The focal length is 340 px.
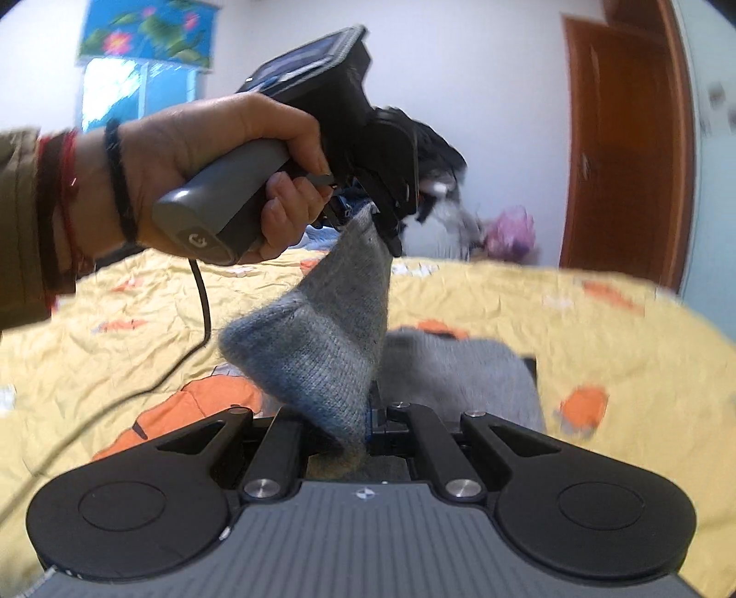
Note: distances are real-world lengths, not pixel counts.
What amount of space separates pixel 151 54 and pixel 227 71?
82.2 centimetres

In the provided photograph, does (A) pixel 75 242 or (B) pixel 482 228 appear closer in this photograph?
(A) pixel 75 242

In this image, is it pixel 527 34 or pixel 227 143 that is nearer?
pixel 227 143

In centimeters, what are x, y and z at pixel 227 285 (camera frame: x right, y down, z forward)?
(-24.2, -4.0, 57.8)

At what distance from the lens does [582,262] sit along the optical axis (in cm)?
199.0

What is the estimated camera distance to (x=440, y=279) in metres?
0.63

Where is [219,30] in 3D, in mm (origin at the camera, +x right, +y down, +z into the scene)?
(-1249, -2405, 2040)

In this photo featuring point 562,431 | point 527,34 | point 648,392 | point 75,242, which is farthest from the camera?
point 527,34

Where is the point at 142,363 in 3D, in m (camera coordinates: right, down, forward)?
(-0.254, 0.064, 0.332)

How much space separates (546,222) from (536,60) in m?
1.19

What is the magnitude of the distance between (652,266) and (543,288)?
2087 mm

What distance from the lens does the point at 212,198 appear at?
0.12m

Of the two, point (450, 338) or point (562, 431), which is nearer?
point (562, 431)

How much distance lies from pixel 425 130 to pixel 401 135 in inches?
85.68

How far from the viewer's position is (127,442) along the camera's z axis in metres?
0.22

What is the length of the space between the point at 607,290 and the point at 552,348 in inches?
13.77

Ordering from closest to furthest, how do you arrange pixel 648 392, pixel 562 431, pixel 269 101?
pixel 269 101, pixel 562 431, pixel 648 392

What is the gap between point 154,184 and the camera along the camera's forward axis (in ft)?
0.37

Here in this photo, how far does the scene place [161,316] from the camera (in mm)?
446

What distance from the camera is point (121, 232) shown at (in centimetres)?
11.6

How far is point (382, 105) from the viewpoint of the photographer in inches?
87.85

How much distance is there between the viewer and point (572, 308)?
49.4 centimetres

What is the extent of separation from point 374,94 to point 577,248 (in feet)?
6.05
